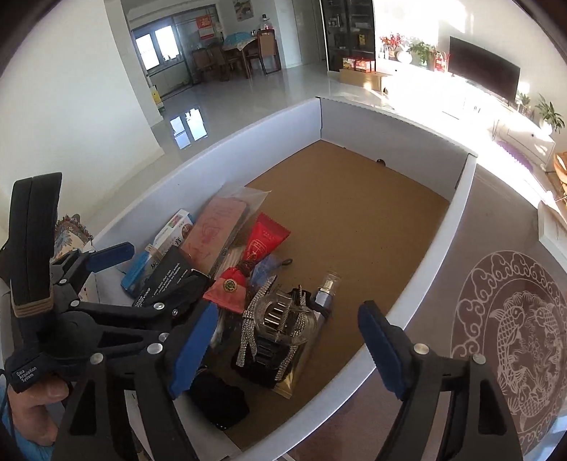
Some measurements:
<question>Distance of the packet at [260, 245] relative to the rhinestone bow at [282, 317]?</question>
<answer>roughly 0.113 m</answer>
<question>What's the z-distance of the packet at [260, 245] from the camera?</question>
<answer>I'd say 0.257 m.</answer>
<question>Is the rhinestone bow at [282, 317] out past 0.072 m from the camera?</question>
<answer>yes</answer>
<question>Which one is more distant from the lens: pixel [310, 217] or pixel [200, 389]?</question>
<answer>It's pixel [310, 217].</answer>
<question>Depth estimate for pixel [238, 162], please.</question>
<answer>Depth: 0.339 m.</answer>
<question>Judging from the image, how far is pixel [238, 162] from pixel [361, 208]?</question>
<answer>It comes to 0.201 m.</answer>
